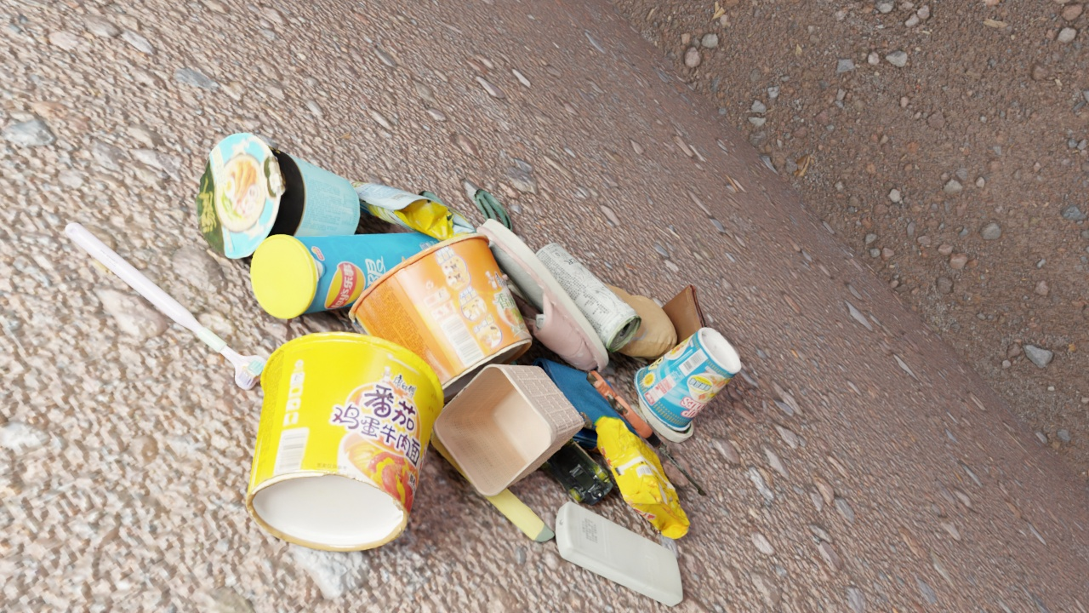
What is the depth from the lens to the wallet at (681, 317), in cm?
109.6
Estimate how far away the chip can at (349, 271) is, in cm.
74.7
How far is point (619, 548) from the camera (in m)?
0.751
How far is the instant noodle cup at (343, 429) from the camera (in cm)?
56.3
